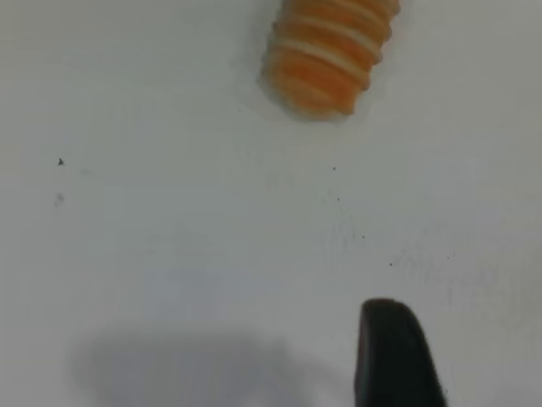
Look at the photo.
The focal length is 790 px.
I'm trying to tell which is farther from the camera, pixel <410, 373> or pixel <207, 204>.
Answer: My answer is pixel <207, 204>.
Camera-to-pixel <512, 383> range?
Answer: About 43 cm from the camera.
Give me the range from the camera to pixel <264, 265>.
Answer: Roughly 43 cm.
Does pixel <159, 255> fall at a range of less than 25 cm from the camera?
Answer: no
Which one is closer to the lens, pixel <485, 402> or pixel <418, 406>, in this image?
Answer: Should be pixel <418, 406>.
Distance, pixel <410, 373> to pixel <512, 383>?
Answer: It's about 35 cm.
